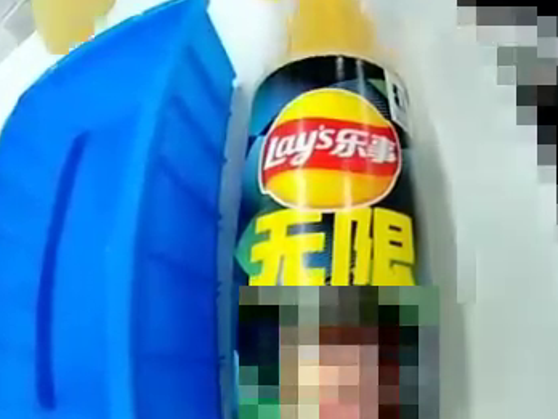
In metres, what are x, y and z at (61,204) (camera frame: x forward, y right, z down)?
(0.223, -0.169, -0.013)

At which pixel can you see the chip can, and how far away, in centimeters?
(326, 321), 7.8 centimeters

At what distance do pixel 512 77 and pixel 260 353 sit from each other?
216 millimetres

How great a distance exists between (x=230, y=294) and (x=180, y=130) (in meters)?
0.08

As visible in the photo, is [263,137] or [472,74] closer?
[263,137]

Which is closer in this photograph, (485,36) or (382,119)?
(382,119)

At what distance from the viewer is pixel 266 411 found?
0.245ft

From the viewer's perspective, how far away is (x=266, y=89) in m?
0.12

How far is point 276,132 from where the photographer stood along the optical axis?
10.9cm

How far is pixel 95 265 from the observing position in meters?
0.19

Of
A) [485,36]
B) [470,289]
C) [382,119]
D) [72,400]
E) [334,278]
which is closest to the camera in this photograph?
[334,278]

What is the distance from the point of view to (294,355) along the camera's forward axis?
7.7cm

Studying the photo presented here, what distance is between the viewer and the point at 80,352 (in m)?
0.17

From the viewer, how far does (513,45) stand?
0.18 meters

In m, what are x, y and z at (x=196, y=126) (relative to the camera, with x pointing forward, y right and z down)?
(0.161, -0.041, -0.042)

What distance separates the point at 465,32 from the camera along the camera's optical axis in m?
0.20

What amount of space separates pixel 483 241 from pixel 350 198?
0.09 meters

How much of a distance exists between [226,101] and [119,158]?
0.09 meters
